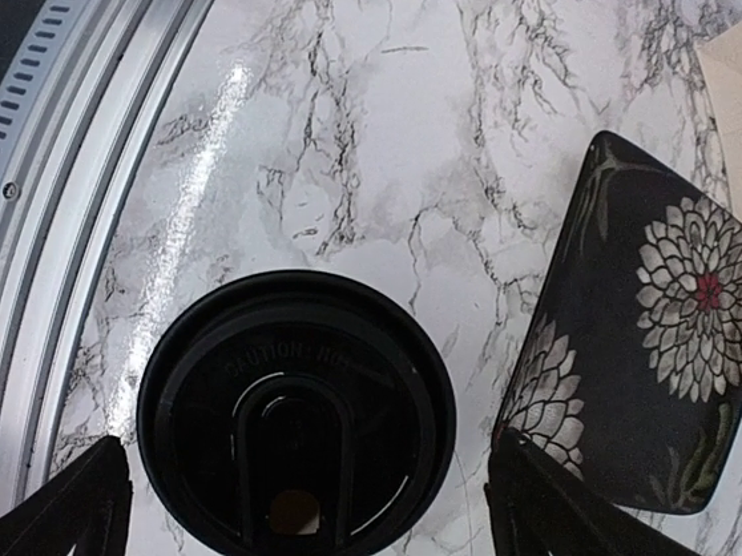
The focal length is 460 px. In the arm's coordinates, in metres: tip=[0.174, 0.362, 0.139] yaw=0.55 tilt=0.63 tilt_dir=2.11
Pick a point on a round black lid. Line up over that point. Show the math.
Round black lid: pixel (297, 422)
Going straight down, the gripper lands at: (309, 449)
Offset right in the picture ≈ -0.003 m
Offset up in the picture ≈ 0.008 m
Picture right, in the arm's axes = (cos(yaw), sin(yaw)) = (cos(0.55), sin(0.55)) = (0.853, 0.523)
Picture up, in the arm's axes = (-sin(yaw), cos(yaw)) = (-0.523, 0.853)
Move = offset right × picture right + offset up × picture up = -0.003 × (0.853, 0.523) + 0.008 × (-0.523, 0.853) = (-0.007, 0.005) m
Target = tip + move = (0.174, 0.362) + (-0.007, 0.005) = (0.167, 0.367) m
Distance to move = √((-0.007)² + 0.005²) = 0.009 m
Lined up before moving (within 0.02 m)? 0.009 < 0.02, so yes
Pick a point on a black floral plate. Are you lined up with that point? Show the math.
Black floral plate: pixel (625, 390)
Going straight down, the gripper lands at: (309, 449)
Offset right in the picture ≈ 0.184 m
Offset up in the picture ≈ -0.019 m (measured parallel to the ground, though from here the point appears above the landing spot)
Picture right, in the arm's axes = (cos(yaw), sin(yaw)) = (cos(0.55), sin(0.55)) = (0.853, 0.523)
Picture up, in the arm's axes = (-sin(yaw), cos(yaw)) = (-0.523, 0.853)
Move = offset right × picture right + offset up × picture up = 0.184 × (0.853, 0.523) + (-0.019) × (-0.523, 0.853) = (0.167, 0.080) m
Target = tip + move = (0.174, 0.362) + (0.167, 0.080) = (0.341, 0.442) m
Distance to move = √(0.167² + 0.080²) = 0.185 m
Lined up (within 0.02 m)? 0.185 ≥ 0.02, so no
